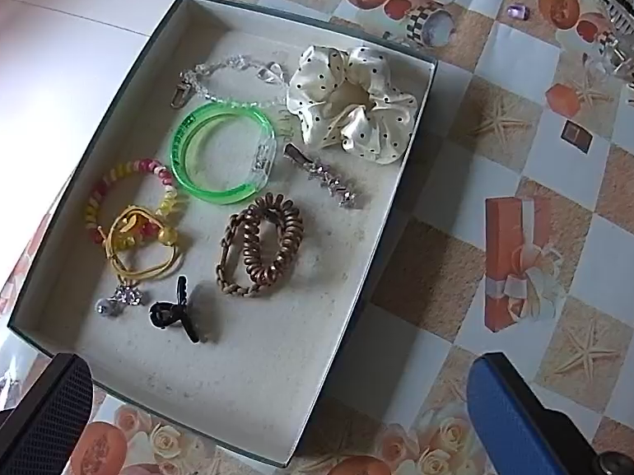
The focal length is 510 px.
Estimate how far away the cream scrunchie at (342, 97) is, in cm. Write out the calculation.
Actual size ~ 9.2 cm
Opposite edges: (289, 84), (415, 114)
Apparent size = sqrt((415 - 289)**2 + (114 - 84)**2) = 130 px
Distance = focal length * actual size / apparent size = 510 * 9.2 / 130 = 36.1 cm
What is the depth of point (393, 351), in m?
0.318
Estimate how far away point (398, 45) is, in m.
0.344
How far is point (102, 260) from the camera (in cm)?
35.1
